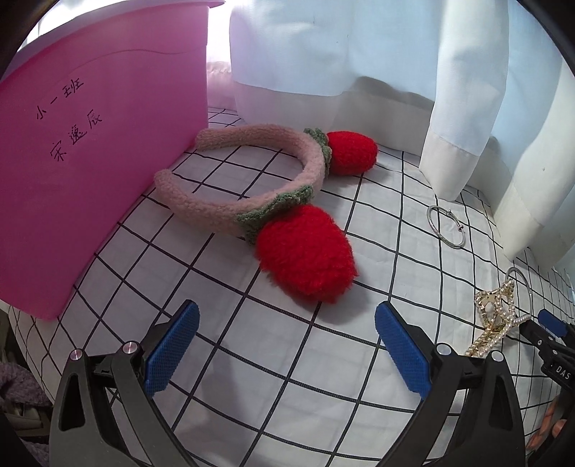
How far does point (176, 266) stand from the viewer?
0.150 m

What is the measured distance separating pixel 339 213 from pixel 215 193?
11.3 centimetres

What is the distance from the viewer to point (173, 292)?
0.454 ft

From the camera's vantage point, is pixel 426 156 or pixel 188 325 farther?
pixel 426 156

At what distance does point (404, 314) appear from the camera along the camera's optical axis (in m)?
0.136

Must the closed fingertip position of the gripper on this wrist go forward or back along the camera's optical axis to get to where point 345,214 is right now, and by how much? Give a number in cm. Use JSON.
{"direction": "forward", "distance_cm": 5.5}

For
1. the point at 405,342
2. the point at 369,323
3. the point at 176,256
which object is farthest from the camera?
the point at 176,256

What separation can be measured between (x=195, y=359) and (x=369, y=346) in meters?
0.111

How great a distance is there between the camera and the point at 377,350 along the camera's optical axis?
123 mm

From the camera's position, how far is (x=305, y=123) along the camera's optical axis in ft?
0.719

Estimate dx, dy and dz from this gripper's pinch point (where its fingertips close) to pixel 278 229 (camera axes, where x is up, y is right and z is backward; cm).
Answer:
(4.1, -0.5, -0.2)

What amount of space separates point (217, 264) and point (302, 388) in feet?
0.335

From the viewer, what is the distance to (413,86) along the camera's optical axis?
0.190 m

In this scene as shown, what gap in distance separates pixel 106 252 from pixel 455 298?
0.309 meters

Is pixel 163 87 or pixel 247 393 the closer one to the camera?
pixel 247 393

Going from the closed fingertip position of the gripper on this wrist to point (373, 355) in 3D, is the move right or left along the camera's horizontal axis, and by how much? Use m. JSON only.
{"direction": "right", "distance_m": 0.056}

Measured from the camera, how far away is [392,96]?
213mm

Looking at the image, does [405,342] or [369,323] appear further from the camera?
[369,323]

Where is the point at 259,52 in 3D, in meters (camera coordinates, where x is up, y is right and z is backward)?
(0.193, -0.029, -0.163)

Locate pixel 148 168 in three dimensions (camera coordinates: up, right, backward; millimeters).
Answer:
(71, -136, -176)

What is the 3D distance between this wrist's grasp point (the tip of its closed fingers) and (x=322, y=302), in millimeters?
27

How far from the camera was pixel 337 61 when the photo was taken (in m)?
0.168

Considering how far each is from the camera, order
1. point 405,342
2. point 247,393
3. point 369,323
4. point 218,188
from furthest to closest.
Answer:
point 218,188 → point 369,323 → point 247,393 → point 405,342

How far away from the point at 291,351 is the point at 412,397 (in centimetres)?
9.2

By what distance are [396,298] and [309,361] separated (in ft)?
0.254

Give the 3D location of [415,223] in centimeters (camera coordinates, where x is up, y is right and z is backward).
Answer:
(1.7, 12.4, -18.7)

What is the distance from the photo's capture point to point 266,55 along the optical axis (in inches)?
6.45
